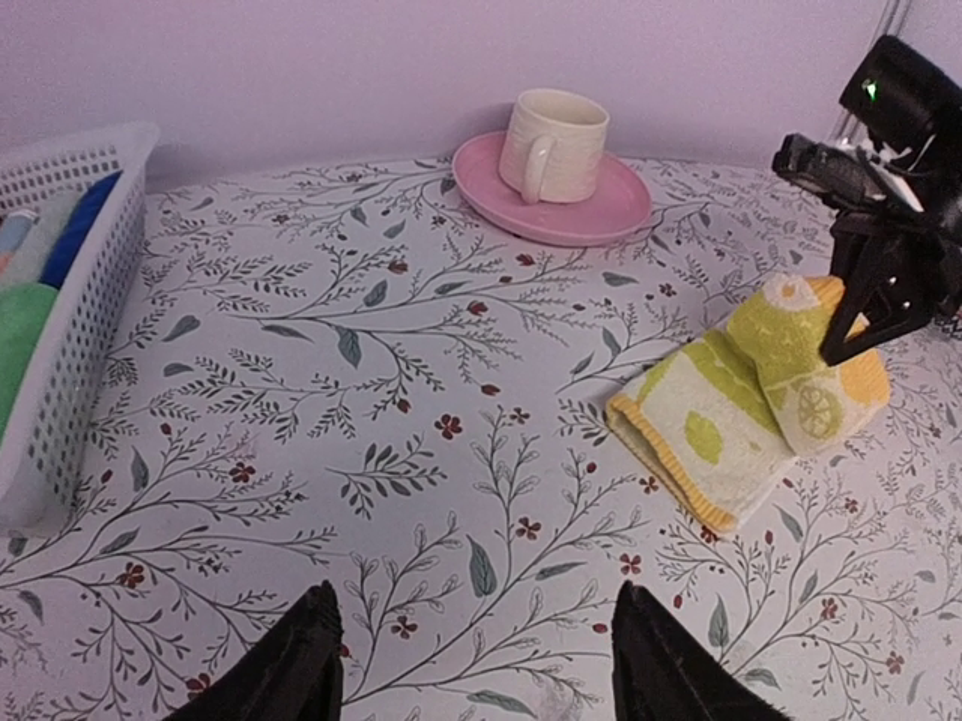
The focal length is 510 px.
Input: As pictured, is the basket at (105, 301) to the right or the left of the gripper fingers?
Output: left
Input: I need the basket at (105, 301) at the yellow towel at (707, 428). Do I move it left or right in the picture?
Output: right
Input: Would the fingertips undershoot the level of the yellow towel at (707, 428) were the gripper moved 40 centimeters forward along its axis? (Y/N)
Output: N
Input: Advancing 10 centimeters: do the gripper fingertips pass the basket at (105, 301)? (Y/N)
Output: N
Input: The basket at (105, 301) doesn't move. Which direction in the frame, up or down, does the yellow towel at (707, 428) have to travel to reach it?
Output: up
